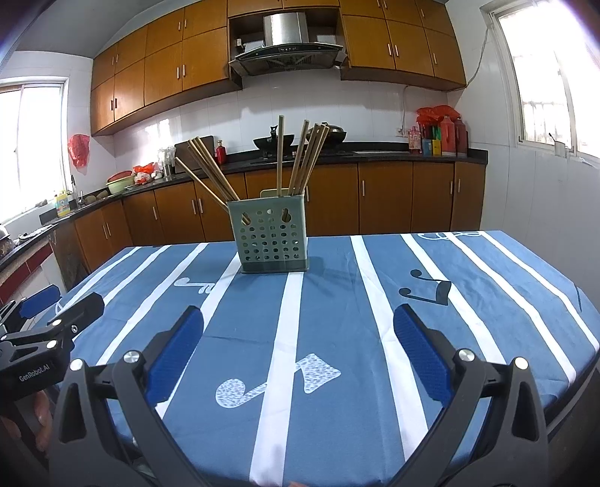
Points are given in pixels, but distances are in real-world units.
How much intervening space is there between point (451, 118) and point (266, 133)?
1.646m

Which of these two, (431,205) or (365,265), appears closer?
(365,265)

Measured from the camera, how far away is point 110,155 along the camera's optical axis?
69.73 inches

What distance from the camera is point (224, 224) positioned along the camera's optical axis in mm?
1588

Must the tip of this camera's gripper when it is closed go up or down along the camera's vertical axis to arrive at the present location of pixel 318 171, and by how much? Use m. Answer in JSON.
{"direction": "up", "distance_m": 0.506}

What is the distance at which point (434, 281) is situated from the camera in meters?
0.345

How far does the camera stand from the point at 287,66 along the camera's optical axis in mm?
1489

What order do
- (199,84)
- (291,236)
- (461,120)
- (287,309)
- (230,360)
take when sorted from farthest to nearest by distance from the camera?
(461,120) > (199,84) > (291,236) > (287,309) > (230,360)

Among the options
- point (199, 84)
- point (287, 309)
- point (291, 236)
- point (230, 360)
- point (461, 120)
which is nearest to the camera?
point (230, 360)

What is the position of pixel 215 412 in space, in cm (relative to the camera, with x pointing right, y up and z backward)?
(-8.3, -16.7, -17.3)

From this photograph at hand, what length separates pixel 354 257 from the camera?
17.90 inches

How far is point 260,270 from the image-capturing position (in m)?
0.427

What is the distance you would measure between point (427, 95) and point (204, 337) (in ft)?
8.148

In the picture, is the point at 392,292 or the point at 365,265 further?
the point at 365,265

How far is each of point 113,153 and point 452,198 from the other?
337.6cm

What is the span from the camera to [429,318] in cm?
27.0

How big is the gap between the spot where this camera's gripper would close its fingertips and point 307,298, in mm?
221

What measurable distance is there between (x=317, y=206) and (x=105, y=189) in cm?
214.5

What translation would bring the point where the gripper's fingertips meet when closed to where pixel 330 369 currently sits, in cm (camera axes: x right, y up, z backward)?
(3.4, -9.9, -9.3)

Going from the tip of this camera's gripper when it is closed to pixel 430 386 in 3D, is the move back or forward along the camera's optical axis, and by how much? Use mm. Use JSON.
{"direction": "back", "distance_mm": 62}

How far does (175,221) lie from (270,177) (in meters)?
0.806

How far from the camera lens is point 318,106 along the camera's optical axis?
1744 millimetres

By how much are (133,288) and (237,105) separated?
1.904 m

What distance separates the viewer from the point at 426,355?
0.076 m

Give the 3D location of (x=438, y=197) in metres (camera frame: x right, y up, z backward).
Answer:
(1.053, 0.348, -1.482)

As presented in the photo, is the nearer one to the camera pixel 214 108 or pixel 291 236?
pixel 291 236

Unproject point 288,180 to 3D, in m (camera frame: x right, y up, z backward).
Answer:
(-0.070, 0.414, -1.465)
